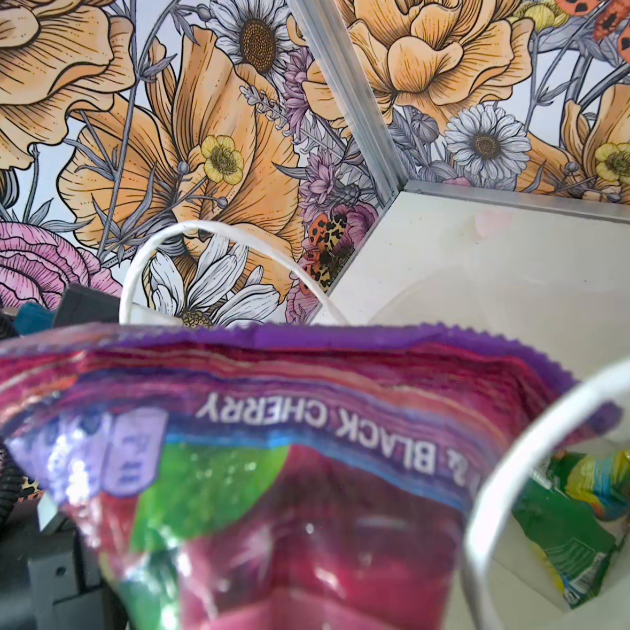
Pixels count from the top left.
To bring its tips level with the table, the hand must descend three hundred thirteen millimetres.
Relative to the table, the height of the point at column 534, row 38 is one hundred ninety millimetres.
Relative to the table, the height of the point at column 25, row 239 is three hundred thirty-seven millimetres.
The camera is four hundred five millimetres above the table.
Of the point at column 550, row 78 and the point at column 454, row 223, the point at column 550, row 78 is higher.
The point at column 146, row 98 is three hundred forty-six millimetres above the table.
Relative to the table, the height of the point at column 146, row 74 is three hundred sixty millimetres.
